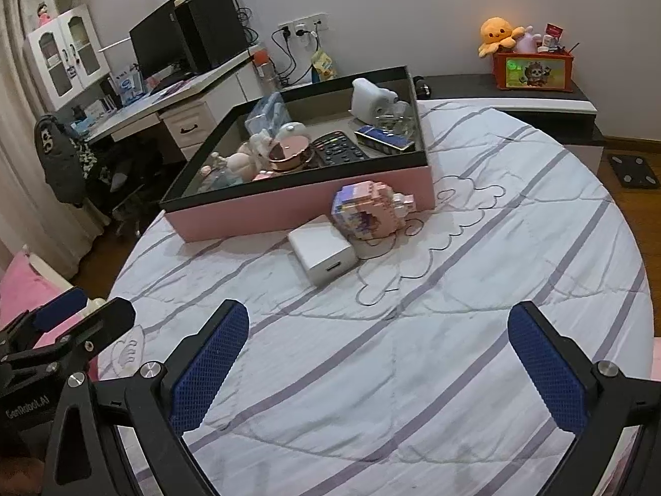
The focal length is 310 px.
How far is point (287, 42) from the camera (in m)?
1.311
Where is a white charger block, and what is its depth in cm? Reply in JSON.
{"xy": [323, 253], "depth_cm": 23.2}
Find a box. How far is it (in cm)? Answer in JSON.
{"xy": [533, 71], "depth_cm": 100.3}
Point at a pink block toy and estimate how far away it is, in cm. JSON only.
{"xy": [367, 210], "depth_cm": 23.2}
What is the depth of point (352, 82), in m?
0.414
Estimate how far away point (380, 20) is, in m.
1.186
